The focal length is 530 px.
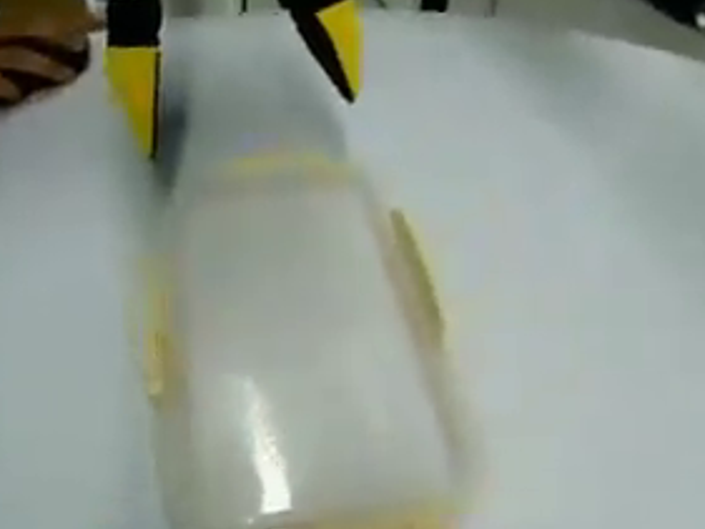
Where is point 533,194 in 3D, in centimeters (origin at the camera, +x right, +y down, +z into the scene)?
(9.9, -4.1, 28.1)

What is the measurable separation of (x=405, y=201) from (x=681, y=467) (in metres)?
0.178

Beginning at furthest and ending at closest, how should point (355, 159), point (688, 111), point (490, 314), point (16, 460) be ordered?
point (688, 111) > point (355, 159) > point (490, 314) > point (16, 460)

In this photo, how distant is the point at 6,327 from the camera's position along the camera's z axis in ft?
0.628

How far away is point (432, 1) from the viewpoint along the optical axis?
0.665m

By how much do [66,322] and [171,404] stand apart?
63 millimetres

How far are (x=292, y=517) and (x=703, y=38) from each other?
4662 mm

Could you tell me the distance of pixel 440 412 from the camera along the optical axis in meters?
0.187

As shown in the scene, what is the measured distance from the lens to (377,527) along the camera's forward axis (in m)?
0.155

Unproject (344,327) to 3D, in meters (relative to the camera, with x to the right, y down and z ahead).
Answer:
(-0.003, 0.025, 0.208)

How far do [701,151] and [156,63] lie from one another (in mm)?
398

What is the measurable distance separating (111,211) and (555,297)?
0.214 metres

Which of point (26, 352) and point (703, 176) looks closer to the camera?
point (26, 352)

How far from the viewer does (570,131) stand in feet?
1.104

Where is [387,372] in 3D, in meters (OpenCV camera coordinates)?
(0.013, 0.040, 0.196)

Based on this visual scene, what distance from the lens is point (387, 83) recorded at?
0.345 metres

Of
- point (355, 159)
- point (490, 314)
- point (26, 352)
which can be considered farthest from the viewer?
point (355, 159)

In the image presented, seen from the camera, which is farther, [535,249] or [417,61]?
[417,61]

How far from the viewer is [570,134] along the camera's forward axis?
1.099 feet

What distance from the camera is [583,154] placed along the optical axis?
0.319 meters

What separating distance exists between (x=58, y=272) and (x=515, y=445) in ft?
0.673

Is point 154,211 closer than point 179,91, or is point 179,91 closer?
point 154,211

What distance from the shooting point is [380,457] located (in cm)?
17.3
